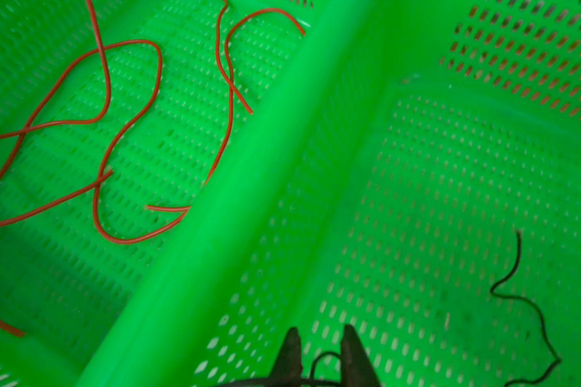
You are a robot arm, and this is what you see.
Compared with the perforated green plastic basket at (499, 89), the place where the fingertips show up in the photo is lower.
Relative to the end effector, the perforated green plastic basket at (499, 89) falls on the right.
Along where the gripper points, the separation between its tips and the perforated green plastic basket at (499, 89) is 156 mm.
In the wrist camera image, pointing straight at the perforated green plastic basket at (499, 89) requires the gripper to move up.
